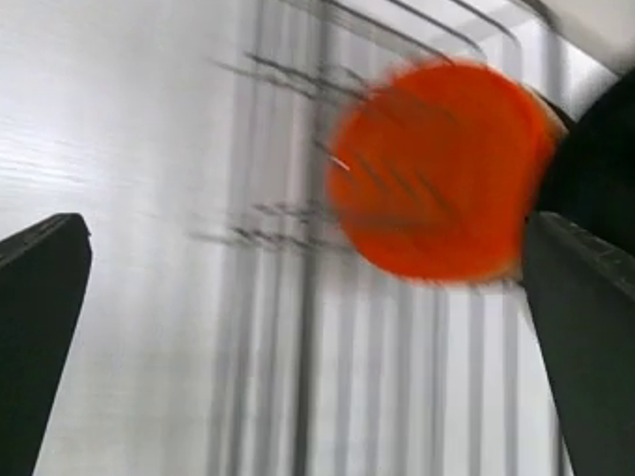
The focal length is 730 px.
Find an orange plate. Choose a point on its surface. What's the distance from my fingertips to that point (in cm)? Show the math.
Where the fingertips would meet: at (299, 228), depth ≈ 14.9 cm
Orange plate: at (441, 155), depth ≈ 48.0 cm
Ahead = object depth − fingertip depth = 48.0 − 14.9 = 33.1 cm
Right of the fingertips ≈ 8.0 cm
Down from the fingertips ≈ -1.1 cm
Total distance = √(ahead² + right² + down²) = √(33.1² + 8.0² + (-1.1)²) = 34.1 cm
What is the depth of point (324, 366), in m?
0.488
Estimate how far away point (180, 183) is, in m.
0.428
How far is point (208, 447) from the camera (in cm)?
41.9
